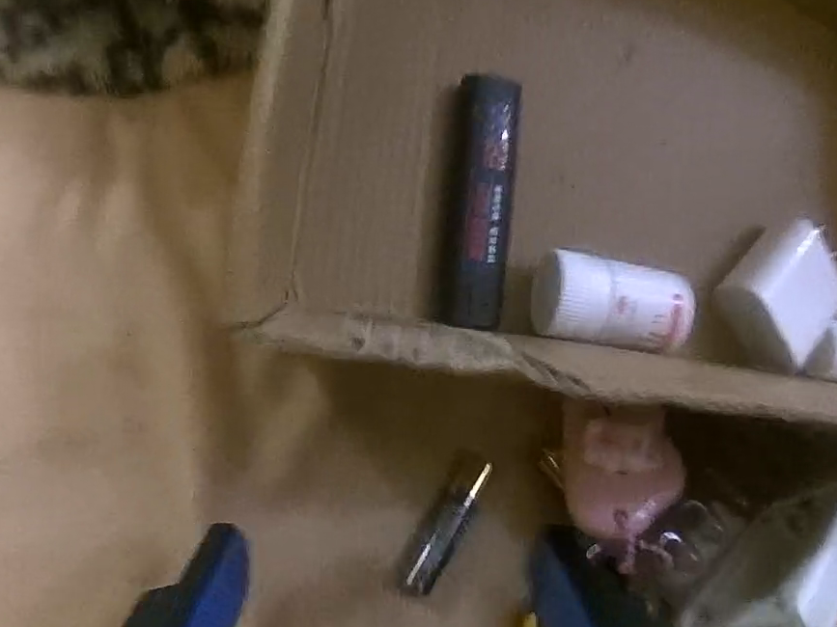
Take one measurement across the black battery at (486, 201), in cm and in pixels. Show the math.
True span: about 1.8 cm
Edge pixels: (451, 199), (512, 204)
Apparent span = sqrt((512 - 451)^2 + (204 - 199)^2) = 61 px
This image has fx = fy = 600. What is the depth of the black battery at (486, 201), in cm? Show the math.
Distance from the camera = focal length * true span / apparent span = 600 * 1.8 / 61 = 17.7 cm
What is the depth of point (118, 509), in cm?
15.0
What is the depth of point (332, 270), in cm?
17.4
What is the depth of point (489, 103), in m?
0.17
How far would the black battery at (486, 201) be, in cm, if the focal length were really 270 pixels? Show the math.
Distance from the camera = focal length * true span / apparent span = 270 * 1.8 / 61 = 8.0 cm
